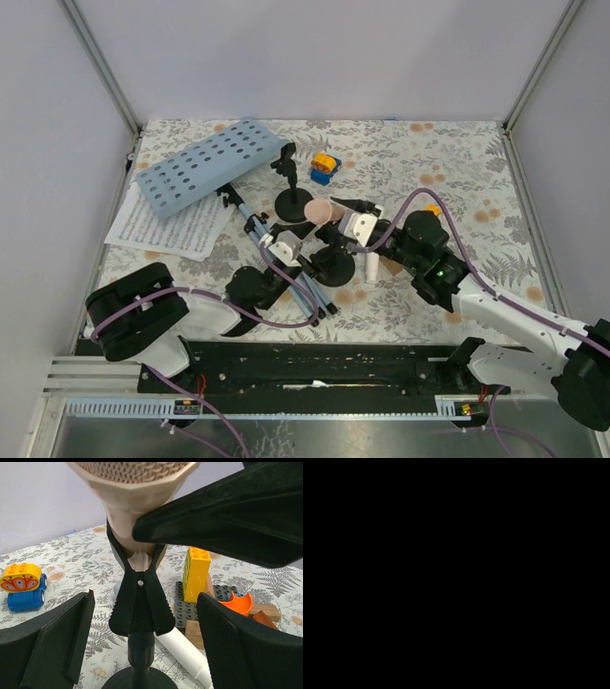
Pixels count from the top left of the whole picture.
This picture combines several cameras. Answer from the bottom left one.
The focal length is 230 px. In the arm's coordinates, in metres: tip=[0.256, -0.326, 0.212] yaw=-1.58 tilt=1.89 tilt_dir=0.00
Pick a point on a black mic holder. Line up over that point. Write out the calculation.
Black mic holder: pixel (139, 605)
Spot straight below the gripper: (143, 594)
Gap right in the picture ≈ -0.003 m
Gap up in the picture ≈ -0.022 m
Picture right, in the arm's axes = (cos(yaw), sin(yaw)) = (cos(-1.58), sin(-1.58)) = (-0.009, -1.000)
Picture up, in the arm's axes = (-sin(yaw), cos(yaw)) = (1.000, -0.009)
Move = gap right × picture right + gap up × picture up = -0.003 × (-0.009, -1.000) + (-0.022) × (1.000, -0.009) = (-0.022, 0.003) m
Target = tip + move = (0.256, -0.326) + (-0.022, 0.003) = (0.234, -0.323) m
Distance to move = √((-0.022)² + 0.003²) = 0.022 m
Lined up to begin with (within 0.02 m)? 0.022 ≥ 0.02, so no
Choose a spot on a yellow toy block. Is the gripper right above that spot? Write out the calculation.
Yellow toy block: pixel (197, 573)
Spot straight below the gripper: (143, 594)
Gap right in the picture ≈ 0.094 m
Gap up in the picture ≈ 0.208 m
Picture right, in the arm's axes = (cos(yaw), sin(yaw)) = (cos(-1.58), sin(-1.58)) = (-0.009, -1.000)
Picture up, in the arm's axes = (-sin(yaw), cos(yaw)) = (1.000, -0.009)
Move = gap right × picture right + gap up × picture up = 0.094 × (-0.009, -1.000) + 0.208 × (1.000, -0.009) = (0.207, -0.096) m
Target = tip + move = (0.256, -0.326) + (0.207, -0.096) = (0.463, -0.422) m
Distance to move = √(0.207² + (-0.096)²) = 0.228 m
Lined up (within 0.02 m)? 0.228 ≥ 0.02, so no
